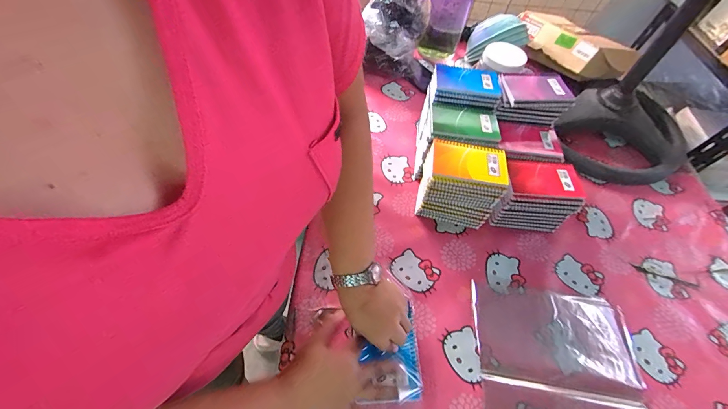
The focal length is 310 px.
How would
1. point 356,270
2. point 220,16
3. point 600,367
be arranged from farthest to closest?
point 600,367, point 356,270, point 220,16

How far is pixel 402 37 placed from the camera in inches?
31.72

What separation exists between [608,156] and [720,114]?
51.8 cm

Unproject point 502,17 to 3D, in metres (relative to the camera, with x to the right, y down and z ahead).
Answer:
(0.371, -0.501, 0.840)

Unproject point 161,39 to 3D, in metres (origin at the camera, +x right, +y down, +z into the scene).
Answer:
(-0.088, -0.071, 0.136)

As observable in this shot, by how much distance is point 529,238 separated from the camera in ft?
2.06

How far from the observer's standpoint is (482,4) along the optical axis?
96.7cm

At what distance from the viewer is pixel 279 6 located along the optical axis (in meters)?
0.17

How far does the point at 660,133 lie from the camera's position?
30.49 inches

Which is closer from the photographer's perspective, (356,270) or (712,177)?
(356,270)

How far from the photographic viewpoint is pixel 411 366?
44.1 cm

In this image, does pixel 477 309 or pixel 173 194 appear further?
pixel 477 309

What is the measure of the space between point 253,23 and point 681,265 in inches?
33.32

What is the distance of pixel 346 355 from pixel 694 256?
734mm

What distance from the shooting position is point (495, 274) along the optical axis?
583 millimetres

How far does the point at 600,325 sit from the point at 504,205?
0.26 metres

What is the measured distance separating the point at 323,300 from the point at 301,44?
430mm

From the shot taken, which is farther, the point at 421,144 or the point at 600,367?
the point at 421,144

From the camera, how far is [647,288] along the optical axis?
59.1 centimetres

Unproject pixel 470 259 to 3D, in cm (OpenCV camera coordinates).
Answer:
(20.2, 10.4, 59.7)

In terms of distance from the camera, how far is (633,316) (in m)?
0.55

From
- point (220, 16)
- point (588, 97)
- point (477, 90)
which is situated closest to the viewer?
point (220, 16)

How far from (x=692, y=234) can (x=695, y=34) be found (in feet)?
1.85
